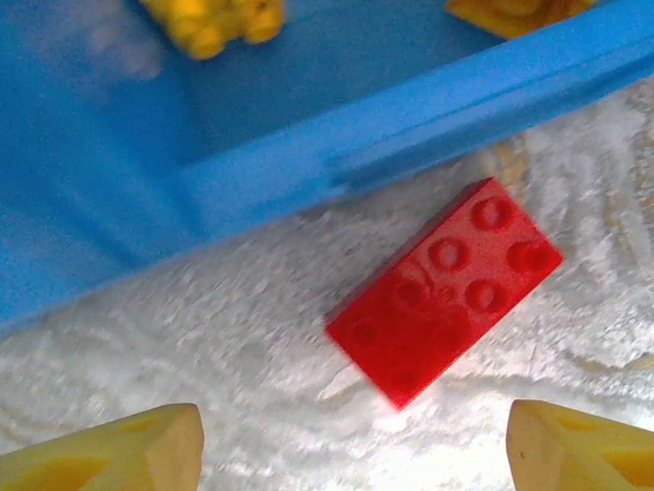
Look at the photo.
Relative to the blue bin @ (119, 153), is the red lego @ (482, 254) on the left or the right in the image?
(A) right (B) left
(A)
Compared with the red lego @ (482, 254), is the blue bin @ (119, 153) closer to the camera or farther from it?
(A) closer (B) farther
(A)
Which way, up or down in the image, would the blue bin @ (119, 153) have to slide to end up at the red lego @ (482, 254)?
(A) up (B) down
(B)
